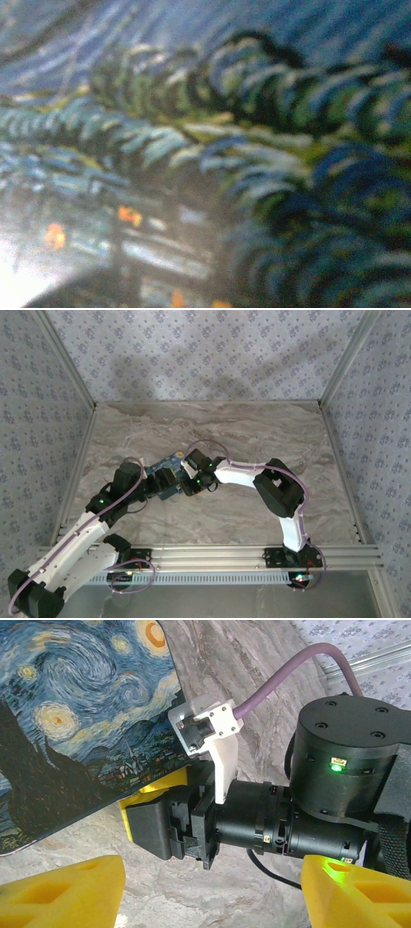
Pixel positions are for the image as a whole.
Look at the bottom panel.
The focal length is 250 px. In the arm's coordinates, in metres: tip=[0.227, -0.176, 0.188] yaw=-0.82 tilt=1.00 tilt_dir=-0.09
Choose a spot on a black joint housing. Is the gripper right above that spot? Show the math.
Black joint housing: at (347, 761)
Spot straight below the gripper: (52, 838)
Offset right in the image ≈ 0.065 m
Offset up in the image ≈ 0.046 m
Image right, in the arm's axes = (cos(yaw), sin(yaw)) = (cos(-0.82), sin(-0.82)) = (0.682, -0.731)
Image up, in the arm's axes = (-sin(yaw), cos(yaw)) = (0.731, 0.682)
Move = offset right * image right + offset up * image up = 0.065 * (0.682, -0.731) + 0.046 * (0.731, 0.682) = (0.078, -0.016) m
Goal = tip + move = (0.227, -0.176) + (0.078, -0.016) = (0.305, -0.192) m
Length of the move = sqrt(0.078^2 + (-0.016)^2) = 0.080 m
Lined up (within 0.02 m)? 0.080 >= 0.02, so no
